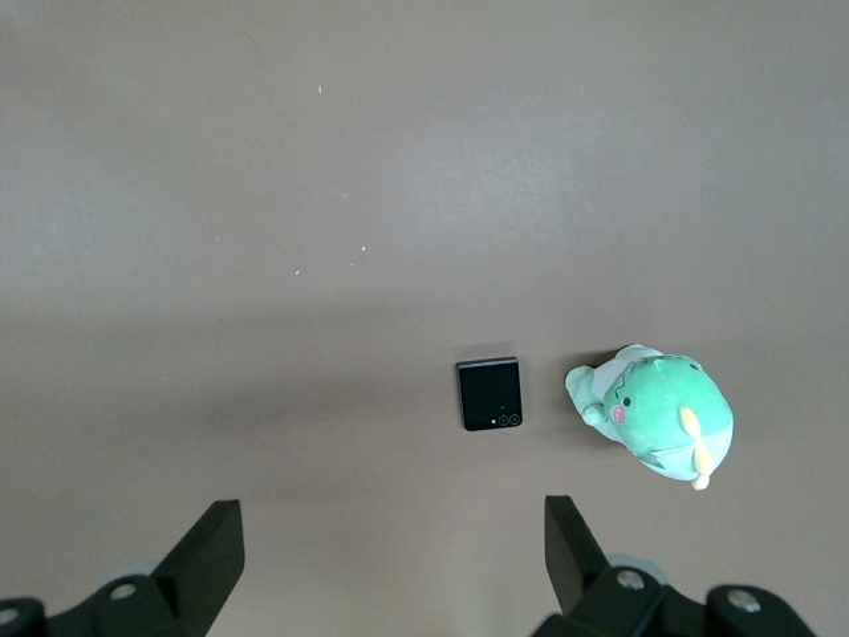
For the fingers to line up with the plush toy, the hand should shift 21 cm right.
